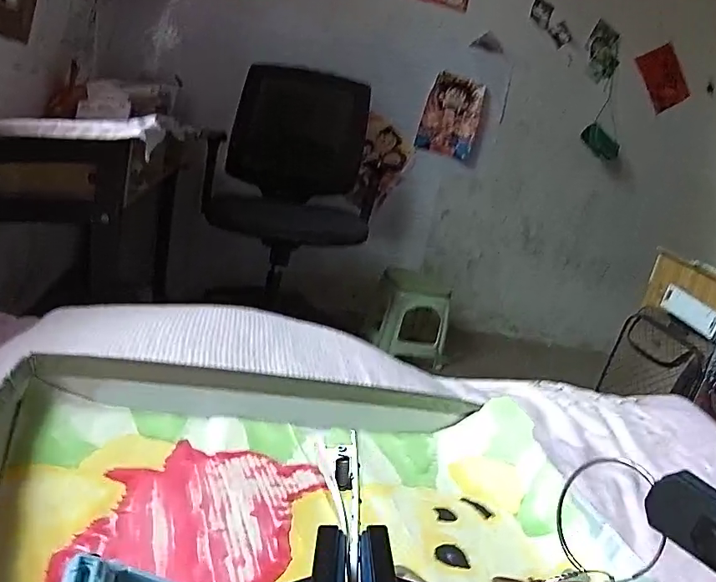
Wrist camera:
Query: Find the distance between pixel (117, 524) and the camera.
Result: 20.4 centimetres.
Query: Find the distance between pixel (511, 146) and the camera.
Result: 219.5 centimetres.
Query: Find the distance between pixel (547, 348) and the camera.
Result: 259.0 centimetres.
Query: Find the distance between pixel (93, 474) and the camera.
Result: 23.0 centimetres.
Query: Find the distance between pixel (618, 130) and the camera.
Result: 225.5 centimetres.
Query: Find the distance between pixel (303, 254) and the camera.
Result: 212.4 centimetres.
